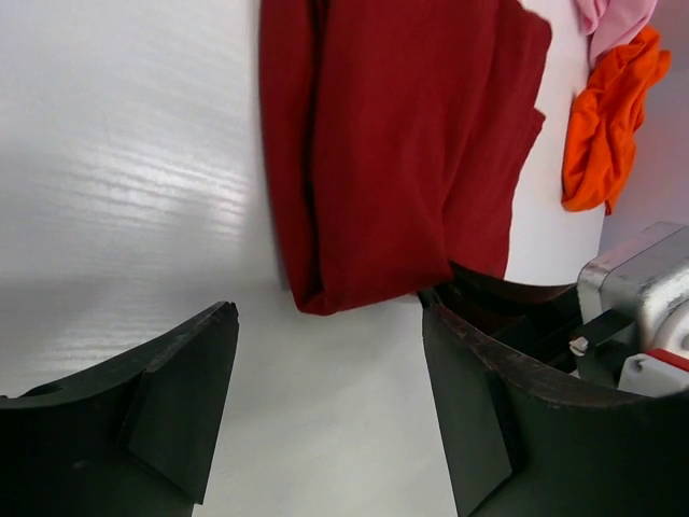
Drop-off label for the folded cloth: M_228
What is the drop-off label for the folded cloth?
The drop-off label for the folded cloth is M_228.
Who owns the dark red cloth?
The photo can't tell me who owns the dark red cloth.
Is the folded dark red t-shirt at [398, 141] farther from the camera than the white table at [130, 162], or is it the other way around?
the folded dark red t-shirt
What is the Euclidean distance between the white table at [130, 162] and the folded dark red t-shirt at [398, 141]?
127 mm
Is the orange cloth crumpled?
Yes, it's crumpled.
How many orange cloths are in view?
Just one.
